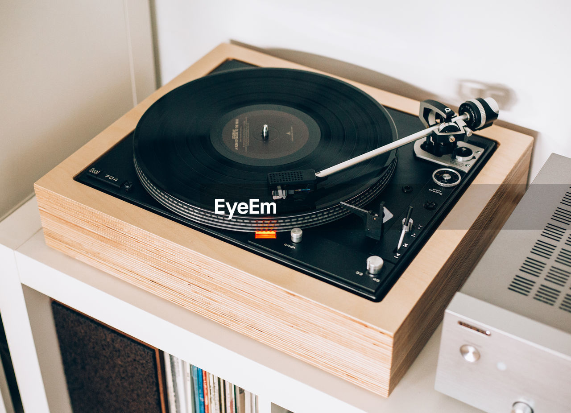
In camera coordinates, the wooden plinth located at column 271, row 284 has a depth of 87.3 centimeters.
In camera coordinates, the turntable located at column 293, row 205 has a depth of 91.2 centimeters.
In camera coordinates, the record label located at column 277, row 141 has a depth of 99.8 centimeters.
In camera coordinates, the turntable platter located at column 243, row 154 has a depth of 97.5 centimeters.
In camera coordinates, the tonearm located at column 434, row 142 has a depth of 99.4 centimeters.
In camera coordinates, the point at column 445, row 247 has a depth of 90.8 centimeters.
